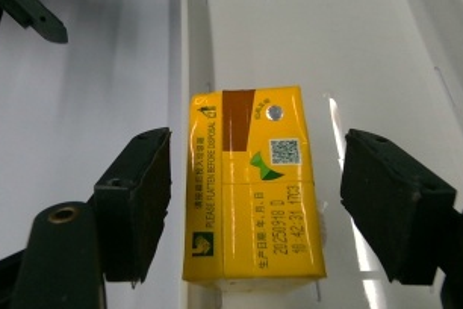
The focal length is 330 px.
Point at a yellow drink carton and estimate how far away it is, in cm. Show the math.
Position in the image: (253, 237)
Opposite edges: (187, 193), (312, 185)
Size in pixels = sqrt((312 - 187)^2 + (193 - 185)^2) = 125 px
True size: about 3.9 cm
Depth = focal length * true size / size in pixels = 330 * 3.9 / 125 = 10.3 cm
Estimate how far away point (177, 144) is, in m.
0.231
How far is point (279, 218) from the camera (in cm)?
9.6
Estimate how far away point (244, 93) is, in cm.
11.7
